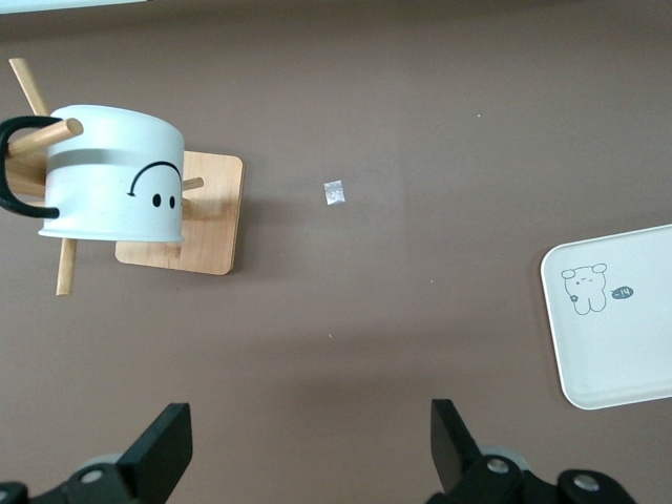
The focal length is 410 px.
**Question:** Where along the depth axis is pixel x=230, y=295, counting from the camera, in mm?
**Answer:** 550 millimetres

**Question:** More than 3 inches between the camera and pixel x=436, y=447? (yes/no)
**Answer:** Yes

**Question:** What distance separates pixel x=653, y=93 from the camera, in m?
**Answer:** 0.53 metres

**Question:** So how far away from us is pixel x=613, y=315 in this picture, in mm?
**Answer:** 527 millimetres

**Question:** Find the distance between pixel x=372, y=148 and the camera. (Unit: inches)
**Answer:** 21 inches

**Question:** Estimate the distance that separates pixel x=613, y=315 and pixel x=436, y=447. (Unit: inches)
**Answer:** 20 inches

